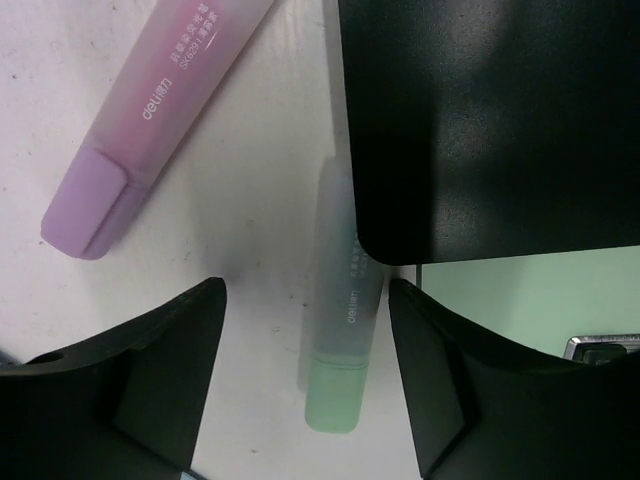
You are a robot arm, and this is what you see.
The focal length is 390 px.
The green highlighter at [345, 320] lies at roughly 161 mm from the camera.
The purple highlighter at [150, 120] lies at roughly 118 mm from the camera.
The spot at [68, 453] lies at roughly 63 mm from the camera.
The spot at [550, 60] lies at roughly 109 mm from the camera.
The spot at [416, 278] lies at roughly 149 mm from the camera.
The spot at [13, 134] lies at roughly 133 mm from the camera.
